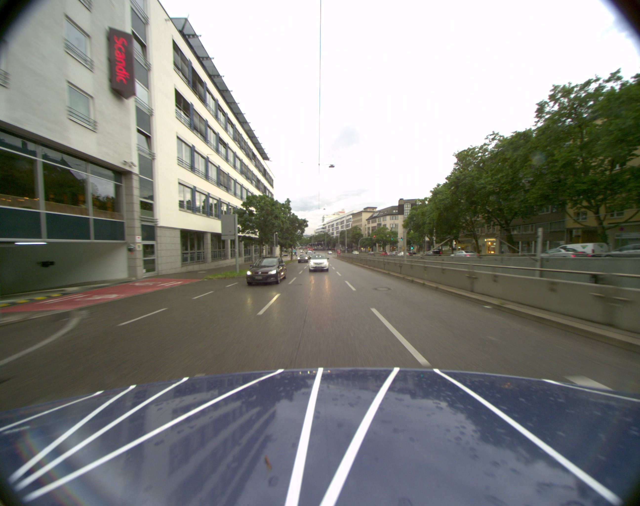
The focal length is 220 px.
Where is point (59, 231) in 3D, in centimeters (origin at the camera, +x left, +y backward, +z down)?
(1150, -986, -103)

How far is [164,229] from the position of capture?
15.7 m

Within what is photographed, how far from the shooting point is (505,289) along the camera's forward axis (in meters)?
6.02

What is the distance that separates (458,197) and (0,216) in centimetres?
4536

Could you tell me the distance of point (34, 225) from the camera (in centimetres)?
898

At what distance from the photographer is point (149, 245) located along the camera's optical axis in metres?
14.7

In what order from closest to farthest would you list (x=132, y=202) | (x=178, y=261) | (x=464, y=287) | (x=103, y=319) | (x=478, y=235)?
(x=103, y=319) < (x=464, y=287) < (x=132, y=202) < (x=178, y=261) < (x=478, y=235)

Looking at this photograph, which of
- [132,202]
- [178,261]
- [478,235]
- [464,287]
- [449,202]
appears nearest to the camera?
[464,287]

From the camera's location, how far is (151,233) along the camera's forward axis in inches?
572

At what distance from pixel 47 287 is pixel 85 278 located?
7.94 feet

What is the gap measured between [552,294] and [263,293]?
8.89m

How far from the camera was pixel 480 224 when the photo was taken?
46.5m

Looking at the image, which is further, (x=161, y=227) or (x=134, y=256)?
(x=161, y=227)

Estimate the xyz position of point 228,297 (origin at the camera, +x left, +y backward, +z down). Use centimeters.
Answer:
(371, -899, 167)

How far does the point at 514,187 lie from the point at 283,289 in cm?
3384

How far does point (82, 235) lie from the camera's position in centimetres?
1081

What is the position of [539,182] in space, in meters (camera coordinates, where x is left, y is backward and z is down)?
(-23.76, -24.43, -7.93)

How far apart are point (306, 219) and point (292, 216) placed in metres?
2.76

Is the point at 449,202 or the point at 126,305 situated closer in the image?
the point at 126,305

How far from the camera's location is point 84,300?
28.1 ft

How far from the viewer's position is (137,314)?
6.60 metres

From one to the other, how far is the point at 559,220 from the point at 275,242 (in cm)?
4194

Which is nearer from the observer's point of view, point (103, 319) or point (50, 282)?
point (103, 319)
